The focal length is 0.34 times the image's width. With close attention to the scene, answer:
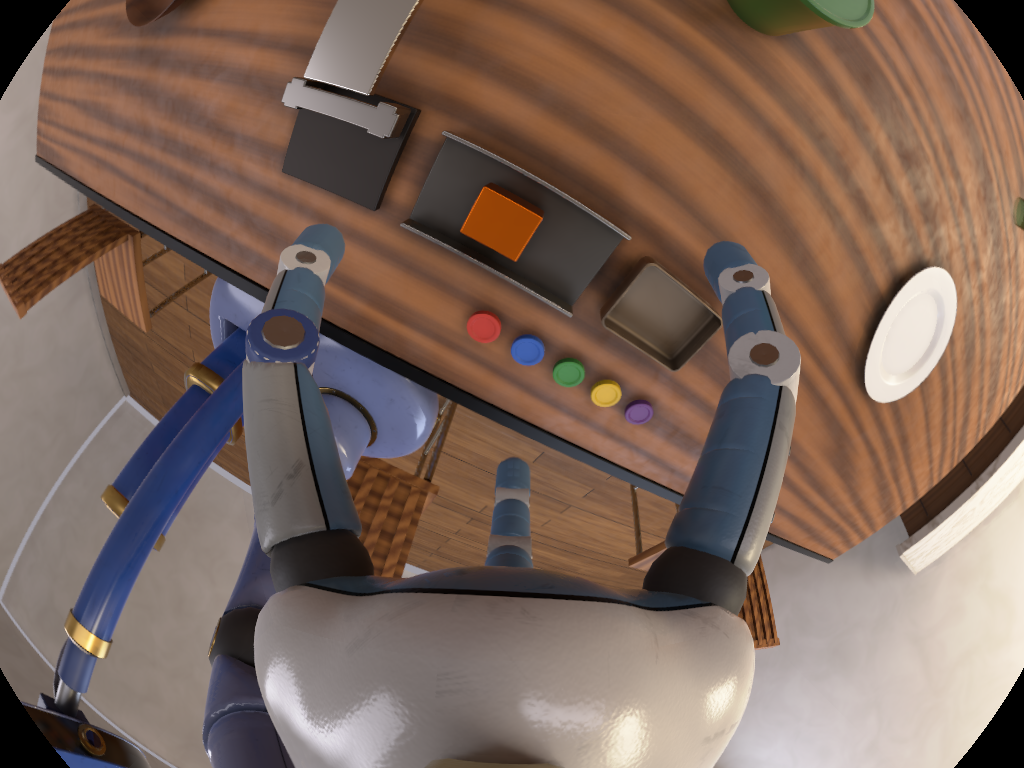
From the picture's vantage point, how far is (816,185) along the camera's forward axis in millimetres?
240

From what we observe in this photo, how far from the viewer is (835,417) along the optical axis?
42.8cm

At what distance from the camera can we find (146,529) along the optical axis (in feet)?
0.658

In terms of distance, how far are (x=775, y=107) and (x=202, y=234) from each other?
0.757 metres

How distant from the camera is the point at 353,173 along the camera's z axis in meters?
0.301

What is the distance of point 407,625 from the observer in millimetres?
26

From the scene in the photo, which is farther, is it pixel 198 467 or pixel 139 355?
pixel 139 355

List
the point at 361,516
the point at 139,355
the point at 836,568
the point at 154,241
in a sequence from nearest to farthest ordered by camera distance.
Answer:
the point at 361,516 < the point at 154,241 < the point at 836,568 < the point at 139,355

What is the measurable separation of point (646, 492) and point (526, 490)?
2.128 meters

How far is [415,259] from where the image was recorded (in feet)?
1.222

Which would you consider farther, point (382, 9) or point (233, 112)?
point (233, 112)

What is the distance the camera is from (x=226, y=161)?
291 millimetres

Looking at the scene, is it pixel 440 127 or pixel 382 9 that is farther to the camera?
pixel 440 127

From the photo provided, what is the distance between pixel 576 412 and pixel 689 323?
197mm

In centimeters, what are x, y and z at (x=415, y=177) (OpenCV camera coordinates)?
(-10.0, -21.3, 31.3)

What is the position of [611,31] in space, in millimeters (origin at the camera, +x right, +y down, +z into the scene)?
(90, -320, 197)

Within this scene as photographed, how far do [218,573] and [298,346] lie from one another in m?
4.135

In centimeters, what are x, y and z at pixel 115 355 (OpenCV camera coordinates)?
(-419.2, -30.1, 200.3)

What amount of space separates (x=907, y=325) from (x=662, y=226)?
0.469 meters

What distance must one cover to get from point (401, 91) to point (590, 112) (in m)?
0.186

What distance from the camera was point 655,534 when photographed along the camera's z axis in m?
2.358

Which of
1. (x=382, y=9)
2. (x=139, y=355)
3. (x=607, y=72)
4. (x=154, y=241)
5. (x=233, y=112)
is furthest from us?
(x=139, y=355)

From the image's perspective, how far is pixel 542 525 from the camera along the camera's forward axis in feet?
7.857
